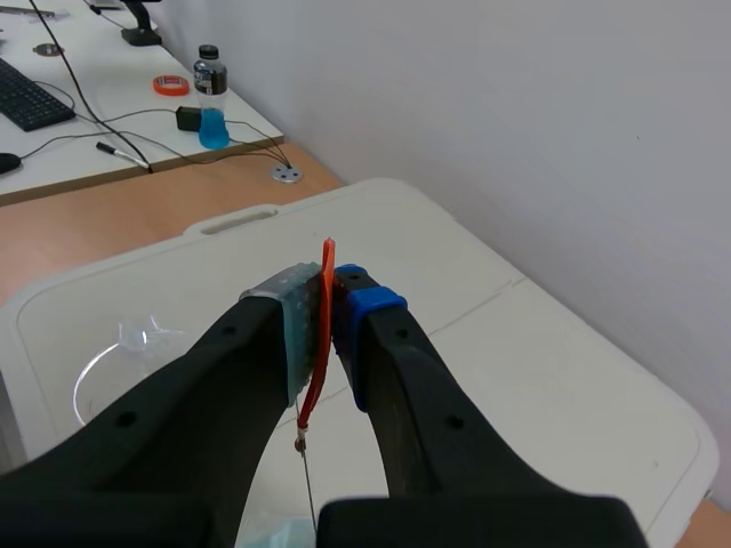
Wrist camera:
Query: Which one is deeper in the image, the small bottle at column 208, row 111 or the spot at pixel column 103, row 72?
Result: The spot at pixel column 103, row 72, I'd say.
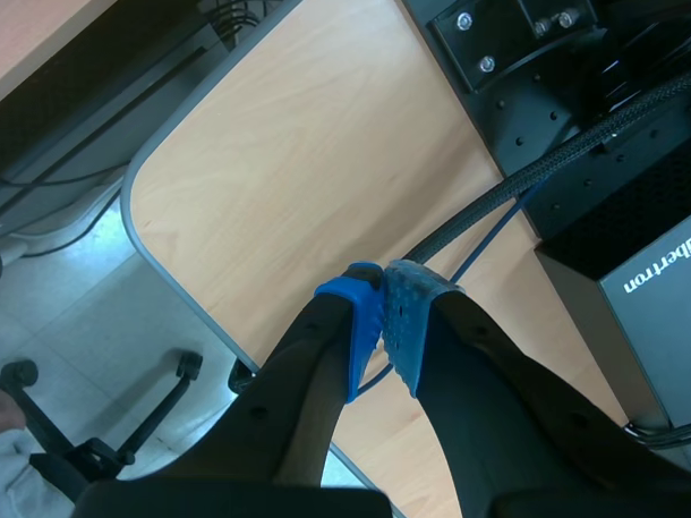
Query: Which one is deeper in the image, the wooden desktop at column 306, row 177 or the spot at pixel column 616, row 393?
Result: The spot at pixel column 616, row 393, I'd say.
